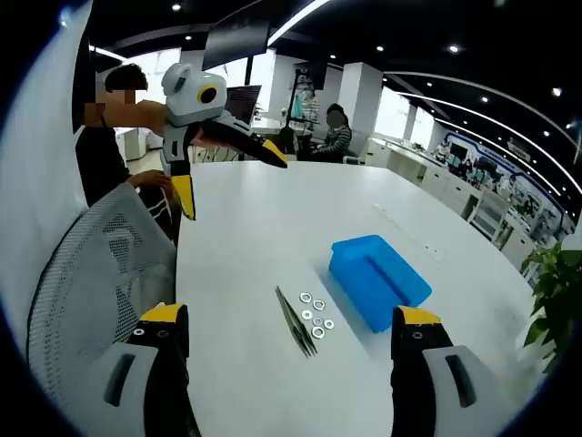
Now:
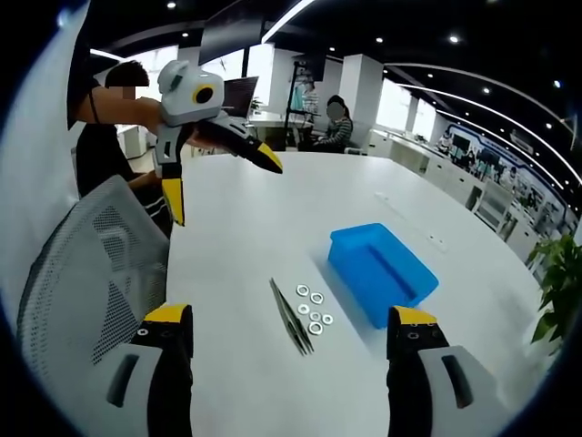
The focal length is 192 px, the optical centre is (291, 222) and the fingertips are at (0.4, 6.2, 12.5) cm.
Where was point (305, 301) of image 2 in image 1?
[308, 308]
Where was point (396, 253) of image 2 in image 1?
[392, 264]
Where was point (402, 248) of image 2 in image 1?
[398, 259]
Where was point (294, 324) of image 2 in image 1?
[299, 329]
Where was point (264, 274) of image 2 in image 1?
[268, 282]
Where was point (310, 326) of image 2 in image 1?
[313, 330]
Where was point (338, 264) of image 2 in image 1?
[339, 273]
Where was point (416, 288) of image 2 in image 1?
[410, 296]
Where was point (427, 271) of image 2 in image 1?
[422, 281]
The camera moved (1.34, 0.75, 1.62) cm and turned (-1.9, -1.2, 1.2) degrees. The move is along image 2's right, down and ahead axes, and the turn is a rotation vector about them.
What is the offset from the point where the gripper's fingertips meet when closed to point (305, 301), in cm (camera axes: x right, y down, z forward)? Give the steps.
In image 1: (308, 308)
Lens distortion: small
Corrected for the turn = (308, 308) rotated by (1.9, 1.2, -1.2) degrees = (314, 300)
Parallax in x = 314 − 305 = 9 px, too small to triangulate
Depth by eye ≈ 24.9 cm
Right of the camera ≈ 1.8 cm
Down from the camera ≈ 11.0 cm
From the fingertips = (right, down, depth) − fingertips = (1.8, 11.0, 24.9) − (0.4, 6.2, 12.5) = (1.4, 4.8, 12.4) cm
Between the fingers? no
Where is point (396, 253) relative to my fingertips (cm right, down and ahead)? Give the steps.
In image 1: (392, 264)
Lens distortion: too large to triangulate
Depth by eye ≈ 30.6 cm
Right of the camera ≈ 18.7 cm
Down from the camera ≈ 5.6 cm
From the fingertips = (right, down, depth) − fingertips = (18.7, 5.6, 30.6) − (0.4, 6.2, 12.5) = (18.3, -0.6, 18.1) cm
Between the fingers? no
